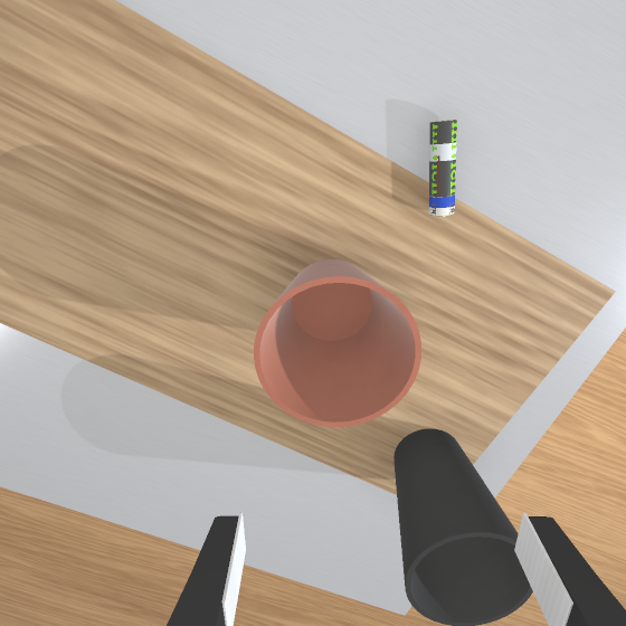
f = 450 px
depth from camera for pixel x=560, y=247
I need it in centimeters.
Estimated at 27.8 centimeters.
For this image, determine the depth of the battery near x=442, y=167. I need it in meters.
Its depth is about 0.246 meters.
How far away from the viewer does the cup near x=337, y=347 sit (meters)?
Somewhere near 0.289 meters.
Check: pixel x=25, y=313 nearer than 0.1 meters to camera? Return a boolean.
False
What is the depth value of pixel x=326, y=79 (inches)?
9.6 inches or so.
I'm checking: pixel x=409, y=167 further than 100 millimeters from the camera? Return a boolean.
True
